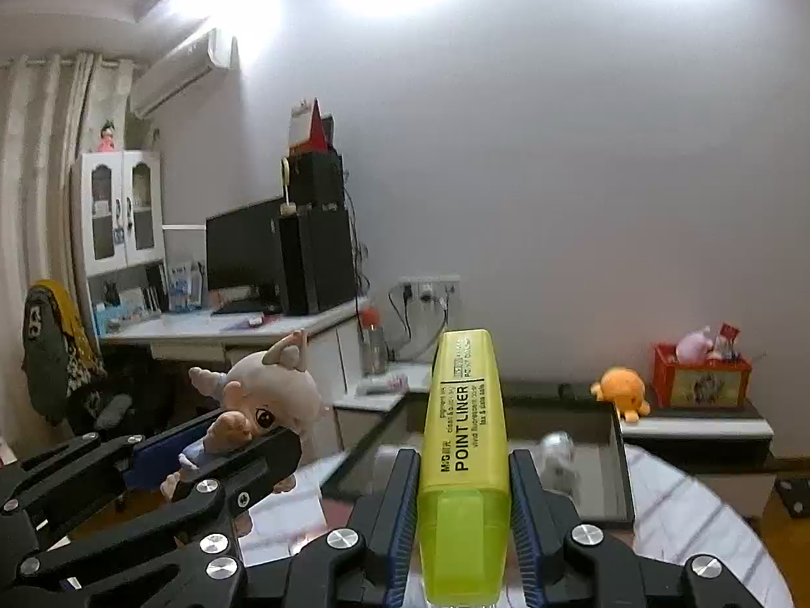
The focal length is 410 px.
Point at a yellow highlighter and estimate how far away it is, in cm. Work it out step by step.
Location: (466, 430)
Edge pixels: (420, 470), (509, 470)
Size in pixels = 509 - 420 = 89 px
Real size ≈ 2.4 cm
Distance = focal length × real size / size in pixels = 410 × 2.4 / 89 = 11.1 cm
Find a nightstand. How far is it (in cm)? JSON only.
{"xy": [699, 430], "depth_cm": 103.1}
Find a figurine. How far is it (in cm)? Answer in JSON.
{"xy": [260, 398], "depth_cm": 13.5}
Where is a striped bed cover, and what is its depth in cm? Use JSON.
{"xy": [685, 502], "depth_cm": 35.0}
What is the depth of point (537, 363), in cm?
148.3
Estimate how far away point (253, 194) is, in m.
1.583
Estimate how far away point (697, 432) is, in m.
1.027
